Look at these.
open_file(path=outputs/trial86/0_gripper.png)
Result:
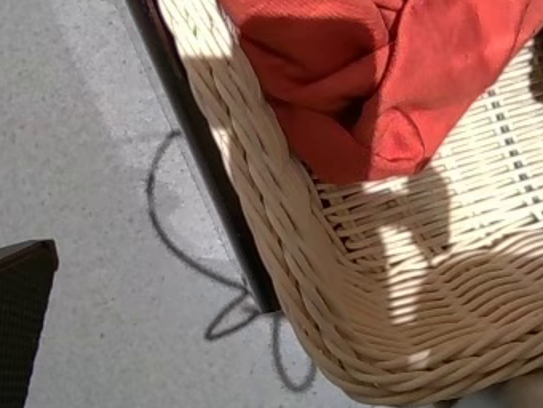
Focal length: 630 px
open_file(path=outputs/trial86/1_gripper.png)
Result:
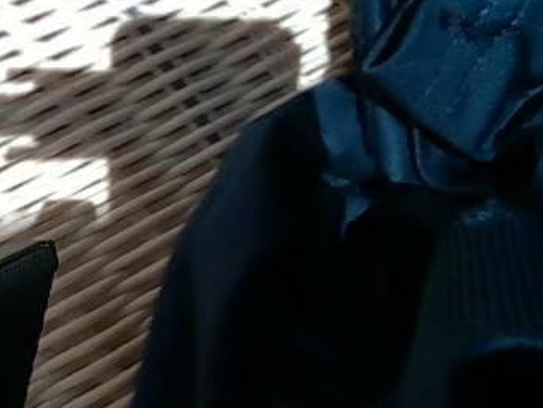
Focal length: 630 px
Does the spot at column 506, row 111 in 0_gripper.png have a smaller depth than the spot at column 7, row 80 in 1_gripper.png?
nope
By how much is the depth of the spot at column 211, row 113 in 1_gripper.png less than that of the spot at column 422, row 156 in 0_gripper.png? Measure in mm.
101 millimeters
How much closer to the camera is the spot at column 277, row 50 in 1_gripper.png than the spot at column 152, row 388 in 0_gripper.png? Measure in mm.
472 millimeters
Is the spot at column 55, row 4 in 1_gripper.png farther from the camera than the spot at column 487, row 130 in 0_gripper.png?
nope
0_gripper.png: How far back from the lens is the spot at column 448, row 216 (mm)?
roughly 257 millimeters
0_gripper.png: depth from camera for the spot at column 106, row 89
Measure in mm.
roughly 602 millimeters
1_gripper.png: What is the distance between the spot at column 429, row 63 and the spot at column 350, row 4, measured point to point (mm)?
roughly 31 millimeters
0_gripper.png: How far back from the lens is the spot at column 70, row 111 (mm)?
roughly 606 millimeters
